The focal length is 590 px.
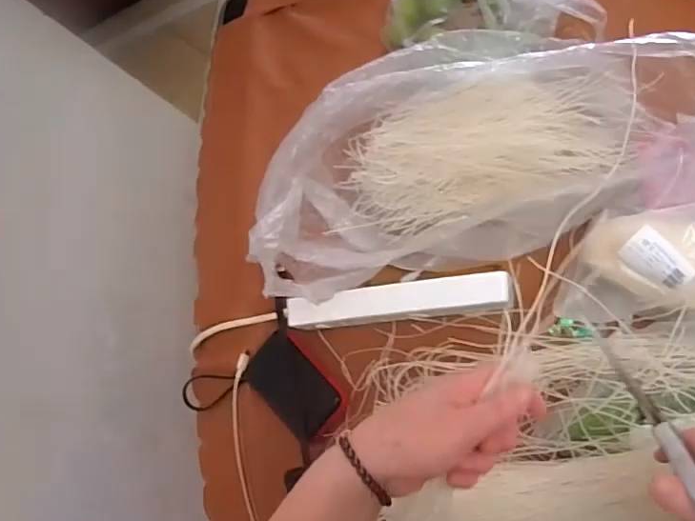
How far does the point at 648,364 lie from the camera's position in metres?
0.444

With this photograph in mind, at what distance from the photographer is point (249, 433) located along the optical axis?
2.036ft

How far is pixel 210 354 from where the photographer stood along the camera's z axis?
0.683 m

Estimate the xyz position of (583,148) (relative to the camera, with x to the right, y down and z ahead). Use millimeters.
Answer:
(223, -115, 536)

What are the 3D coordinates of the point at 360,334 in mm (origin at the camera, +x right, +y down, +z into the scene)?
(13, 78, 620)

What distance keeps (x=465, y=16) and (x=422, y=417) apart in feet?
1.626

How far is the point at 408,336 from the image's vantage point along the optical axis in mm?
591

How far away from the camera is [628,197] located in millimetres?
510

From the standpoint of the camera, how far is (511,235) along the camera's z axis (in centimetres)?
54.7

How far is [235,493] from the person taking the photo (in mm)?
616

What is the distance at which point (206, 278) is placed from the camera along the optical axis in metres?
0.702

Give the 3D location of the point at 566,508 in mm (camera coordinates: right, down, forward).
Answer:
(171, 197, 417)

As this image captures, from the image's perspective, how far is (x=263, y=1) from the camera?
84.1 cm
